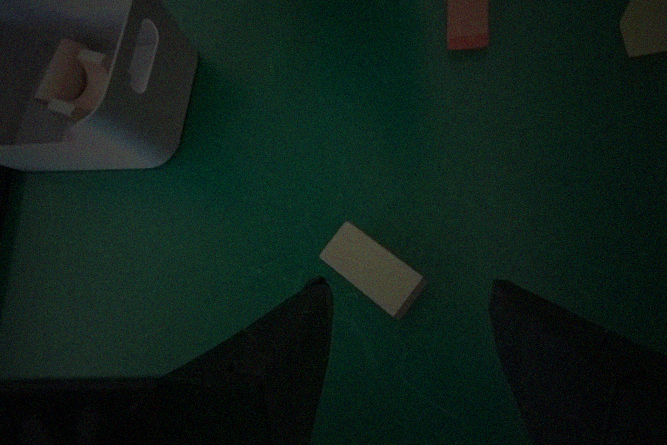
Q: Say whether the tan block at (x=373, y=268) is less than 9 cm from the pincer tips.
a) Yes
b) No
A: b
